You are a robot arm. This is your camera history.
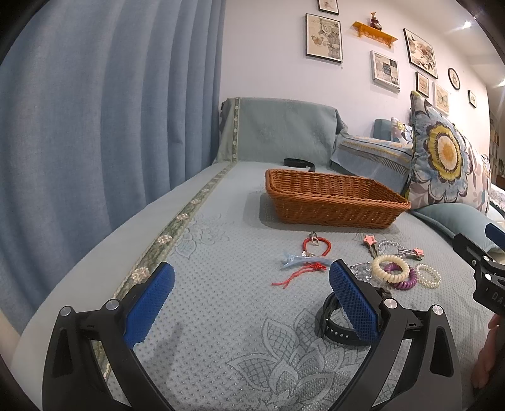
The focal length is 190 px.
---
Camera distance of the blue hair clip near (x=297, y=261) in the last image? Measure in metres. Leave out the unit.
0.232

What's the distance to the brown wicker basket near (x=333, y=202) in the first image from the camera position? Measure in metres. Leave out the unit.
0.279

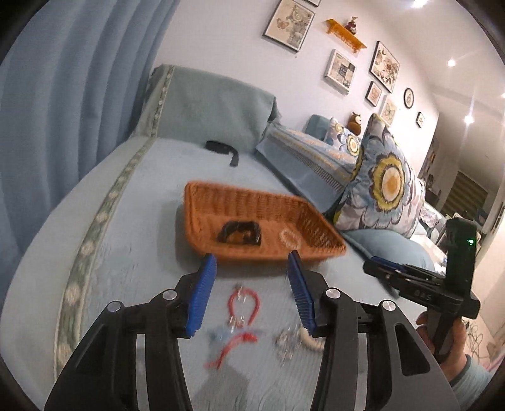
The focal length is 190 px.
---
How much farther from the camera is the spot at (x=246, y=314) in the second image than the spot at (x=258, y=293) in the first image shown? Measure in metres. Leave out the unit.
0.039

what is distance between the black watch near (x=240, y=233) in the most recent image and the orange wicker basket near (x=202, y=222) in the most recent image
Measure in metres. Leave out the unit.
0.084

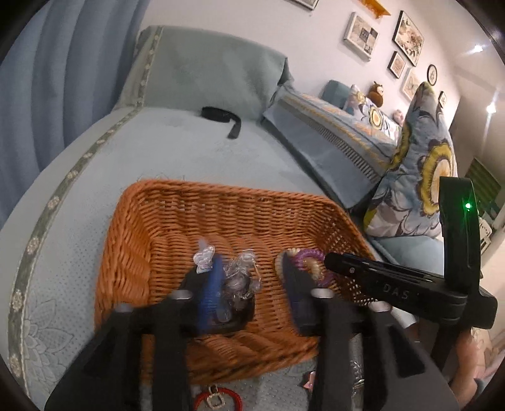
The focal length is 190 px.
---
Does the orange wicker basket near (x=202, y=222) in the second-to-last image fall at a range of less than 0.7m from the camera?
yes

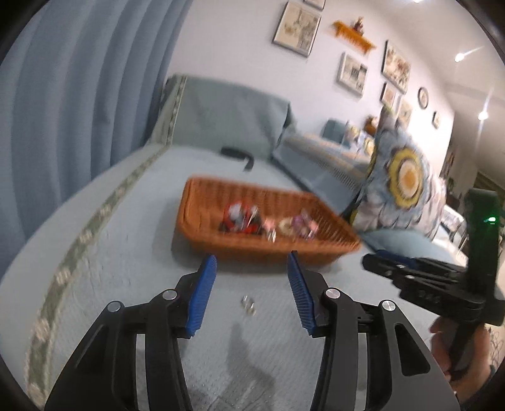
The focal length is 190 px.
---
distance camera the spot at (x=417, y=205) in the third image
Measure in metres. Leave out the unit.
0.308

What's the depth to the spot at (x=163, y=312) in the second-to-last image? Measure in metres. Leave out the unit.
0.068

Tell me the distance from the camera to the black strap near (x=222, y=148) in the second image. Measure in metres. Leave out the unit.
1.022

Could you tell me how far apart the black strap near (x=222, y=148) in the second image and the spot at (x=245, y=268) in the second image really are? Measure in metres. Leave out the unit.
0.846

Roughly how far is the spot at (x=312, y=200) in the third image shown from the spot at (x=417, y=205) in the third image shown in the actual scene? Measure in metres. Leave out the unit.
0.270

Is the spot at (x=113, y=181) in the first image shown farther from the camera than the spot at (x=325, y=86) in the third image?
no

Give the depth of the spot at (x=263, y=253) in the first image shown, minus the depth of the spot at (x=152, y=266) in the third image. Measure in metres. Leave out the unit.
0.081

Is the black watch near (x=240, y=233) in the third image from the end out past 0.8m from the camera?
no

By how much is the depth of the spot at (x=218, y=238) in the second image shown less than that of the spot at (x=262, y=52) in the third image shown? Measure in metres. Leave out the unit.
0.466

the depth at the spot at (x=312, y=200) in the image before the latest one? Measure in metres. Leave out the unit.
0.275

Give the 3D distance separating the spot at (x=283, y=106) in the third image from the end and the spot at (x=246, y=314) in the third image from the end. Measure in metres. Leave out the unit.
1.443

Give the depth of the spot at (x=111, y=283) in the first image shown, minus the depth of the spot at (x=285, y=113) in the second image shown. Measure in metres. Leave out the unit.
-1.172

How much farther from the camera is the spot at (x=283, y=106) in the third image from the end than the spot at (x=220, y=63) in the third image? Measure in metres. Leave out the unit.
0.575

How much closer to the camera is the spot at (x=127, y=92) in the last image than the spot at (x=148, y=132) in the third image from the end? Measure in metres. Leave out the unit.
0.362

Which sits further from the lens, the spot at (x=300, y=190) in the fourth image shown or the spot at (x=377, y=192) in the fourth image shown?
spot at (x=300, y=190) in the fourth image shown

